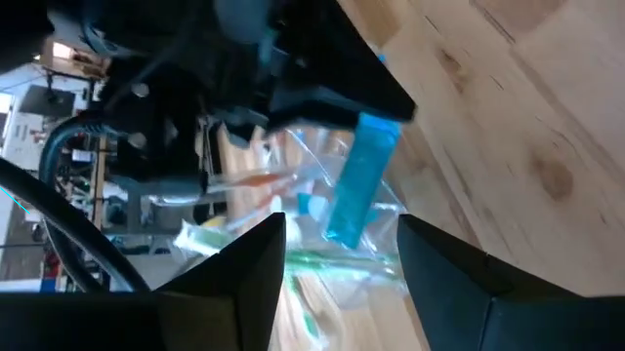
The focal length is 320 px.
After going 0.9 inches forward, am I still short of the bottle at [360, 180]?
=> Yes.
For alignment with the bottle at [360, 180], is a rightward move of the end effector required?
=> Yes.
